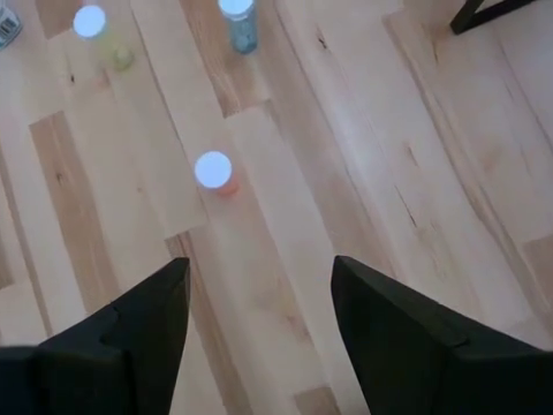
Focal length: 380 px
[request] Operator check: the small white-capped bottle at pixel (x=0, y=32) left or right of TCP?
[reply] left
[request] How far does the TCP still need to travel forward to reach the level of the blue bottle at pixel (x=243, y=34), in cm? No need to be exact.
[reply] 24 cm
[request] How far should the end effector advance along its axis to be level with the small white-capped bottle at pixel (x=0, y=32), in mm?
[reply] 298 mm
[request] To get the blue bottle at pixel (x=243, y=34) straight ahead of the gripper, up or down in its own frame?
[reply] up
